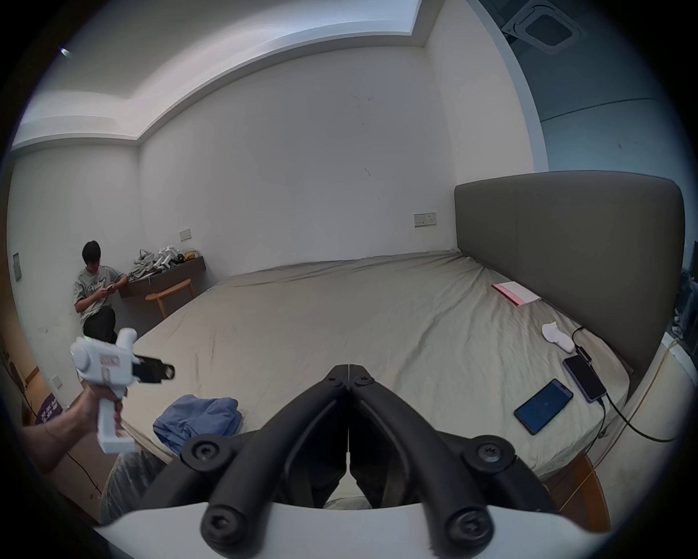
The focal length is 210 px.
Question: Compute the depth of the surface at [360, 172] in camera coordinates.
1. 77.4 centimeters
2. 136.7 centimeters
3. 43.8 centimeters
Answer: 2. 136.7 centimeters

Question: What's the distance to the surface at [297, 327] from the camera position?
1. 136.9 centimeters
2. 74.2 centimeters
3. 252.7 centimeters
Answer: 2. 74.2 centimeters

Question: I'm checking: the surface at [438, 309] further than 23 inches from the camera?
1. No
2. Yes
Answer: 2. Yes

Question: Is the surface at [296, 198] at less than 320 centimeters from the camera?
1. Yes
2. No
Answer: 1. Yes

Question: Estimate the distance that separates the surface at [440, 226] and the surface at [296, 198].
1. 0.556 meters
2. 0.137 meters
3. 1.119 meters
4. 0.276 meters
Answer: 3. 1.119 meters

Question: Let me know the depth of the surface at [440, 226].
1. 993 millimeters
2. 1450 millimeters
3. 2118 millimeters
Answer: 2. 1450 millimeters

